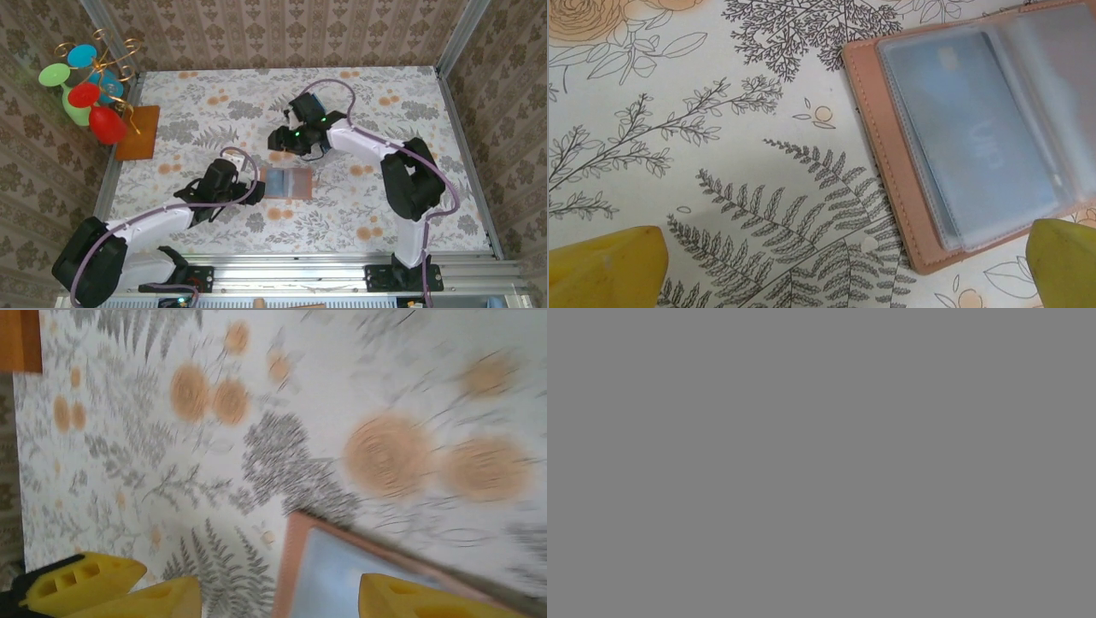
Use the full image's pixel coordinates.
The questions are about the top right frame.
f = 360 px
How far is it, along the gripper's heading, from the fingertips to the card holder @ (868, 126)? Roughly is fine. ~0.07 metres
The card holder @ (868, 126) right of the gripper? Yes
